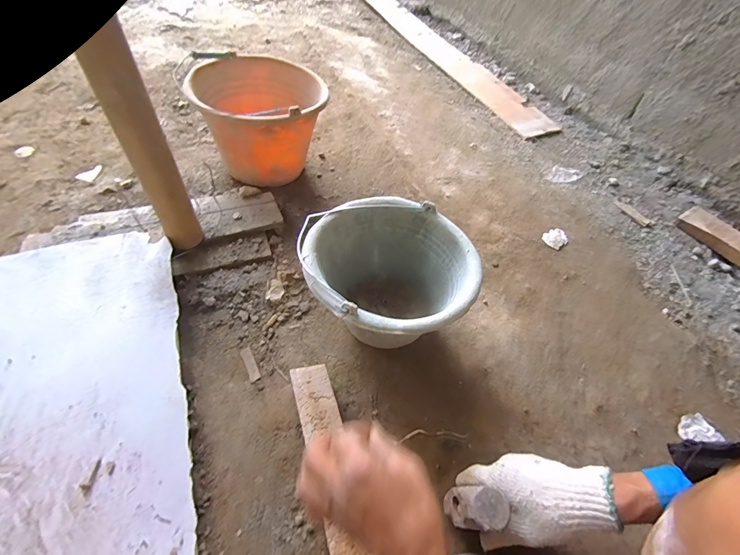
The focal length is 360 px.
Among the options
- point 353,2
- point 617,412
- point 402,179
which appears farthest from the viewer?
point 353,2

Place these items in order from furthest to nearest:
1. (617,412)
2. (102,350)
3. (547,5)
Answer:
(547,5)
(617,412)
(102,350)

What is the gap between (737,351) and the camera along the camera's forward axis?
706 millimetres

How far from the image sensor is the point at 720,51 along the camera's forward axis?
0.85 m

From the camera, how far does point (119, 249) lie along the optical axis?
0.62m

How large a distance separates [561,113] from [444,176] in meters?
0.62

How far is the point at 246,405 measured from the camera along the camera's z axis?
1.770 ft

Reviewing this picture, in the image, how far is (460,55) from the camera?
135.7 centimetres

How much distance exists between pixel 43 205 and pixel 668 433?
125.4 cm

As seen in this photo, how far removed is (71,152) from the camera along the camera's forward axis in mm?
893

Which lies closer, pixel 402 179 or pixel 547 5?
pixel 402 179

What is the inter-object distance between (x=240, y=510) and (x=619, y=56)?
1.43m

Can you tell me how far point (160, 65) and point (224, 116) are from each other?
74.2 centimetres

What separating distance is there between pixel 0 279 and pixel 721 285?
55.84 inches

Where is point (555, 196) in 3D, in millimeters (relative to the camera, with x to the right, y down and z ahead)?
(472, -205, 904)

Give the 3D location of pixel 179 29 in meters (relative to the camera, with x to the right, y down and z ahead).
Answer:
(-0.719, -0.935, 1.340)

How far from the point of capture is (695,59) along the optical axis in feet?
2.93

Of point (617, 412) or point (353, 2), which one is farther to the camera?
point (353, 2)

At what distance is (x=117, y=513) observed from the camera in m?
0.43

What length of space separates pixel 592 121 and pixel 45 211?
1.49 metres

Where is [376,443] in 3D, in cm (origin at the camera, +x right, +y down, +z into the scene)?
(0.7, 16.6, 35.6)

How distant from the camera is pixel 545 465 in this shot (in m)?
0.41

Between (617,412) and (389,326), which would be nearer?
(389,326)
